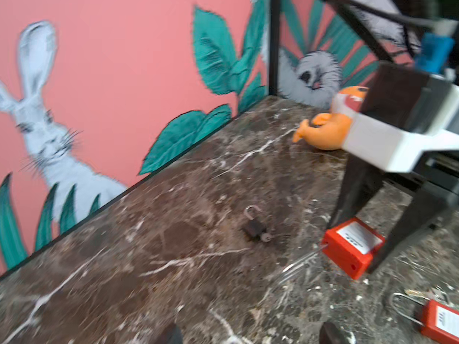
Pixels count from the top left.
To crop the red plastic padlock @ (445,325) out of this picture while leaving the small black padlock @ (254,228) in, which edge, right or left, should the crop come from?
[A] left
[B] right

[B] right

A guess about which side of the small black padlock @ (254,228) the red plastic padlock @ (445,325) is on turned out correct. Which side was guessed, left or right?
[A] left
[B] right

[B] right

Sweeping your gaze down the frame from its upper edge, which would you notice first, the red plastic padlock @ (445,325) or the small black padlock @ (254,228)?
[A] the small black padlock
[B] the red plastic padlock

[A] the small black padlock

